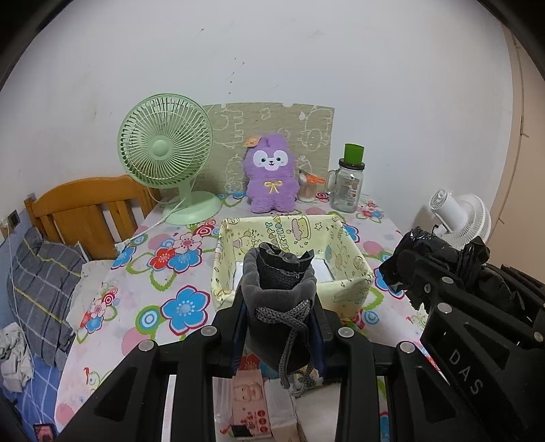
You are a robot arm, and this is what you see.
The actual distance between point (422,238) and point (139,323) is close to 38.0 cm.
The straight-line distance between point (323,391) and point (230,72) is 71.0 cm.
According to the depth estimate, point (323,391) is 18.9 cm from the camera.
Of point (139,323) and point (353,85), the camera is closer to point (139,323).
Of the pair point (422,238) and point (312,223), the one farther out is point (312,223).
